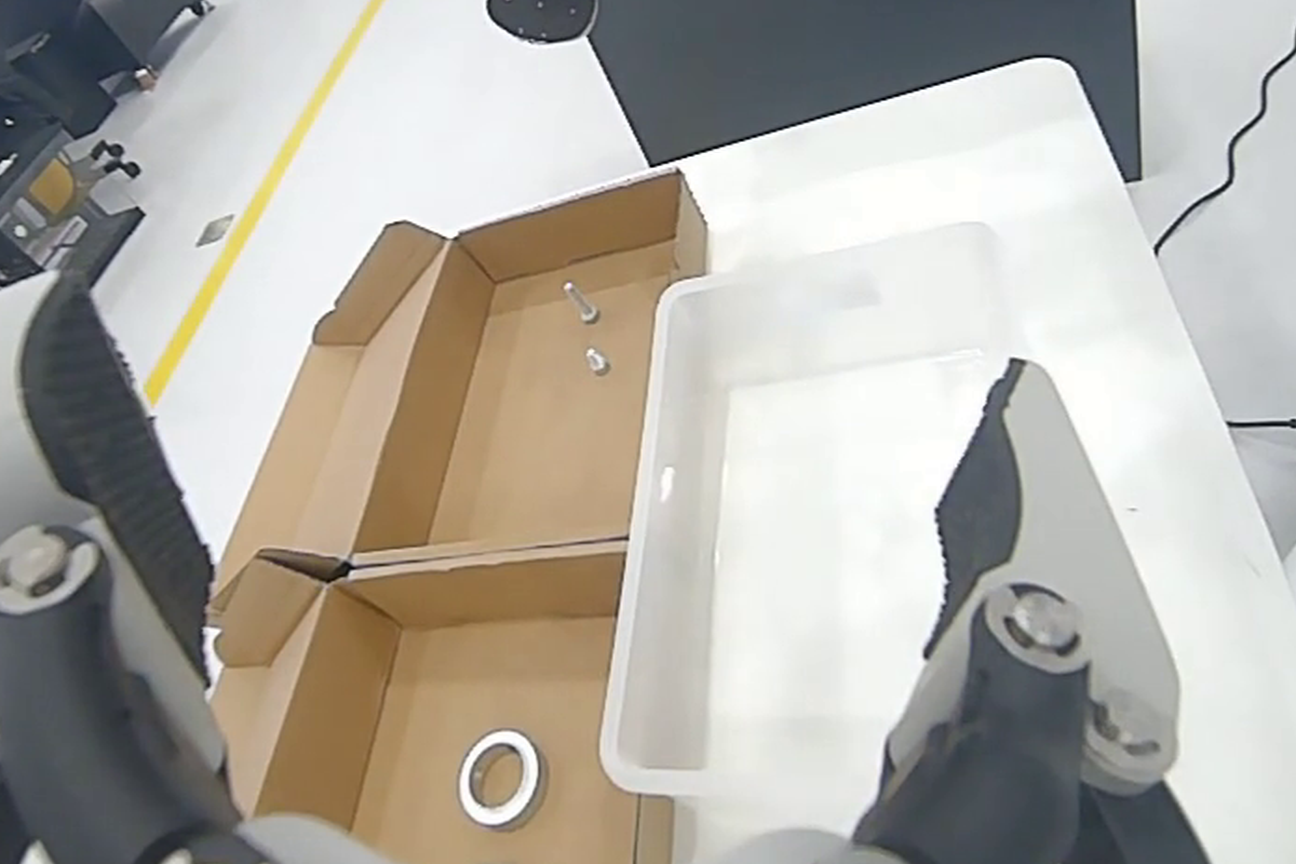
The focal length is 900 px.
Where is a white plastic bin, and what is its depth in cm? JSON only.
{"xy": [812, 416], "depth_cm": 56.8}
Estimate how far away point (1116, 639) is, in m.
0.09
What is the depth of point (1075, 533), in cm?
9.5
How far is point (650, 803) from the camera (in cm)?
43.6
